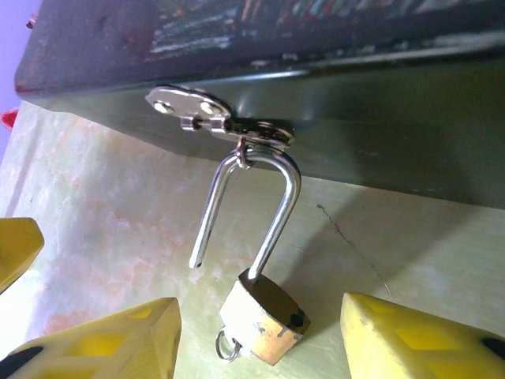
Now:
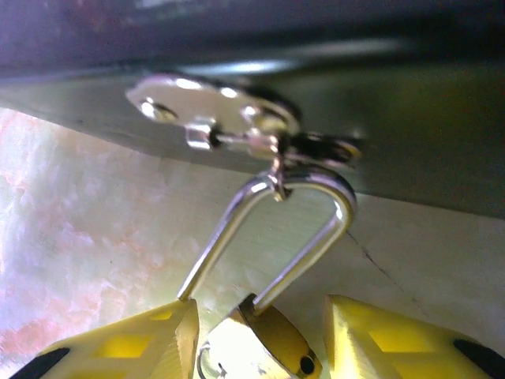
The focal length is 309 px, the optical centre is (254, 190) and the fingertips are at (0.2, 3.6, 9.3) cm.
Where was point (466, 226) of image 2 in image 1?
[414, 205]
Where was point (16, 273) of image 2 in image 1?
[68, 254]
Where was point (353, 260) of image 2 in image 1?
[328, 234]
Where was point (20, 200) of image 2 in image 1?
[74, 194]
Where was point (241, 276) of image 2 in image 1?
[243, 250]
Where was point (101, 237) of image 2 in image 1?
[136, 222]
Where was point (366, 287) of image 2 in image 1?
[337, 256]
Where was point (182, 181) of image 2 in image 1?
[202, 175]
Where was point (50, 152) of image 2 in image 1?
[100, 154]
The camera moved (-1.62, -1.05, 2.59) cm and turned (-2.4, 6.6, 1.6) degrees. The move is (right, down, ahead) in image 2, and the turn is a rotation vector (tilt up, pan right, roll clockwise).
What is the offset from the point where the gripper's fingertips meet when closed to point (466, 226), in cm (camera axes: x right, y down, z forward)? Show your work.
Same point in image 1: (414, 205)
Lens distortion: small
Corrected for the turn = (414, 205) rotated by (2.4, -6.6, -1.6) degrees = (371, 188)
Disparity in x = 371 - 466 = -95 px
Pixels from centre = 371 - 254 = 117 px
Depth = (focal length * move right - pixels from centre * move ahead) / disparity = (309 * (-1.62) - 117 * 2.59) / (-95) = (-500.58 - 303.03) / (-95) = -803.61 / (-95) = 8.5 cm
Right of the camera = (x - centre x) * depth / focal length = (466 - 254) * 8.5 / 309 = 5.8 cm
Down from the camera = (y - centre y) * depth / focal length = (226 - 190) * 8.5 / 309 = 1.0 cm
Offset = (right, down, depth) - fingertips = (5.8, 1.0, 8.5) - (0.2, 3.6, 9.3) = (5.6, -2.6, -0.8) cm
Would closing now pinch that exact spot? no
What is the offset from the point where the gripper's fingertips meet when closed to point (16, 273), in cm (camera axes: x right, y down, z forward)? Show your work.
Same point in image 1: (68, 254)
Lens distortion: small
Corrected for the turn = (68, 254) rotated by (2.4, -6.6, -1.6) degrees = (19, 251)
Disparity in y = 251 - 273 = -22 px
Pixels from centre = 251 - 190 = 61 px
Depth = (focal length * move down - pixels from centre * move ahead) / disparity = (309 * (-1.05) - 61 * 2.59) / (-22) = (-324.45 - 157.99) / (-22) = -482.44 / (-22) = 21.9 cm
Right of the camera ≈ -17.2 cm
Down from the camera ≈ 6.0 cm
Offset = (right, down, depth) - fingertips = (-17.2, 6.0, 21.9) - (0.2, 3.6, 9.3) = (-17.4, 2.4, 12.6) cm
Would closing now pinch that exact spot? no
